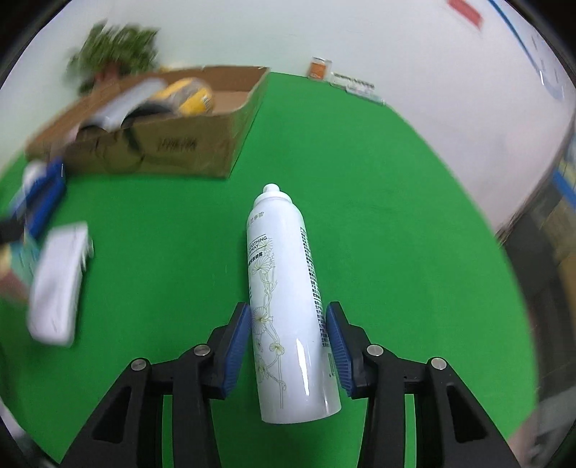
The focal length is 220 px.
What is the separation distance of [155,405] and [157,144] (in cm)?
25.3

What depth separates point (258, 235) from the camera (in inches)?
5.53

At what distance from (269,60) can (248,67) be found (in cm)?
50.9

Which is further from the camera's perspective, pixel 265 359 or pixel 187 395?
pixel 265 359

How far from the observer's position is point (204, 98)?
0.249 metres

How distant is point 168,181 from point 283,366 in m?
0.244

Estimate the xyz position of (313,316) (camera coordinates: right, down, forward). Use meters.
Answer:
(0.014, 0.033, 0.109)

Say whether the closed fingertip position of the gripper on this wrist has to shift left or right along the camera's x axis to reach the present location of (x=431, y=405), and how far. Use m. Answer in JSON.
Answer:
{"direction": "right", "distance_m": 0.046}

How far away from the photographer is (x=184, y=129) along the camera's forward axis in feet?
0.631

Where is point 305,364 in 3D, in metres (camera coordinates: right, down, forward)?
(0.009, 0.052, 0.093)

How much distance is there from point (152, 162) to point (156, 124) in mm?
55

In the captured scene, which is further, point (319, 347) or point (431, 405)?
point (319, 347)

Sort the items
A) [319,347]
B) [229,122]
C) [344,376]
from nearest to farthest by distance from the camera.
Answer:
[344,376] → [319,347] → [229,122]

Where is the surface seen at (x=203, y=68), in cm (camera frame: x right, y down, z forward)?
(-20.0, -44.4, 37.4)

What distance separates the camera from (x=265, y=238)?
136 mm

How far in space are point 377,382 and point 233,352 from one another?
0.174ft

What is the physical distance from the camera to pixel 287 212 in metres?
0.148

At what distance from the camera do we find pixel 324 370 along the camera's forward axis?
0.094m

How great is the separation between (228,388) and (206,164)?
0.769 feet

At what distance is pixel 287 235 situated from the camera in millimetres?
137

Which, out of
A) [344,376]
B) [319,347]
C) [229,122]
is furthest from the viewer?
[229,122]

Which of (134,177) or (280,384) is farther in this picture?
(134,177)

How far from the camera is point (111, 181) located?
0.225 m

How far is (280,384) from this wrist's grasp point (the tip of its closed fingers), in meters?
0.047

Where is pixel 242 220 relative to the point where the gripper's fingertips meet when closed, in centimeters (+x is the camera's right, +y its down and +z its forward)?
(-4.4, -6.7, 8.6)

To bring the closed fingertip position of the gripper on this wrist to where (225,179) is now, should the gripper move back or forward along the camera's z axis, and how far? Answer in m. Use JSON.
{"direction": "forward", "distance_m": 0.118}

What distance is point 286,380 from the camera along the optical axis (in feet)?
0.294
